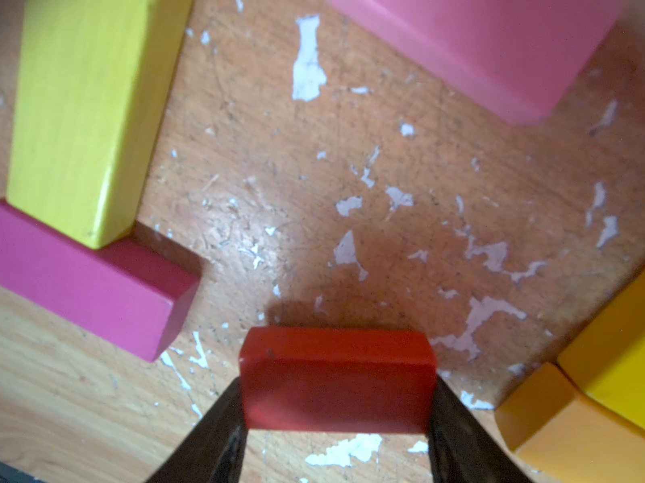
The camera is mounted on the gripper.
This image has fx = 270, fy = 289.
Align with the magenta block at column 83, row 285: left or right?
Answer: Left
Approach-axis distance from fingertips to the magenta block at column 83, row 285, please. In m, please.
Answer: 0.007 m
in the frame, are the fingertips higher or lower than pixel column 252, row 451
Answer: Higher
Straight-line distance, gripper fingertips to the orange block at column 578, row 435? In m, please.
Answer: 0.077 m
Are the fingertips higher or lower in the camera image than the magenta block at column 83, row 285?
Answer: Lower
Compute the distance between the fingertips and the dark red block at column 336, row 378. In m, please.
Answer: 0.016 m
